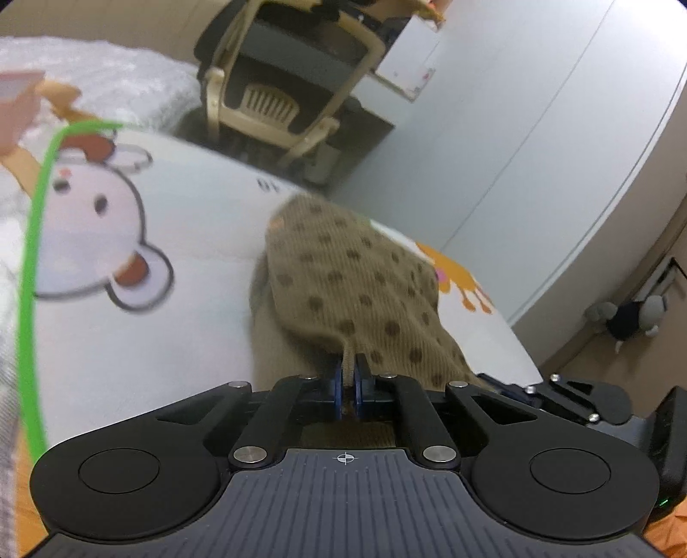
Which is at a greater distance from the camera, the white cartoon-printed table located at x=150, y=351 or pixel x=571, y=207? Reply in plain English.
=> Of the pair the white cartoon-printed table located at x=150, y=351 and pixel x=571, y=207, the one farther out is pixel x=571, y=207.
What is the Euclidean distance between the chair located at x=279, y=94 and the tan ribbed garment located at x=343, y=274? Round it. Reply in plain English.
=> As the crow flies, the chair located at x=279, y=94 to the tan ribbed garment located at x=343, y=274 is 96 centimeters.
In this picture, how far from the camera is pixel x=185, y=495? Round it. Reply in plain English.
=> Pixel x=185, y=495 is at a depth of 5 centimeters.
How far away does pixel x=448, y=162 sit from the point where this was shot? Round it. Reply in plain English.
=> From where the picture was taken, pixel x=448, y=162 is about 111 centimeters away.
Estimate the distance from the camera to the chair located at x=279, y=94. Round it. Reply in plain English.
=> From the viewpoint of this photo, the chair located at x=279, y=94 is 89 centimeters away.
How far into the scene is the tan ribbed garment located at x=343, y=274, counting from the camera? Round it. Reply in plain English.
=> In this image, the depth of the tan ribbed garment located at x=343, y=274 is roughly 18 centimeters.
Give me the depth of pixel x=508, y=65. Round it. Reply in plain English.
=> Seen from the camera, pixel x=508, y=65 lies at a depth of 87 centimeters.
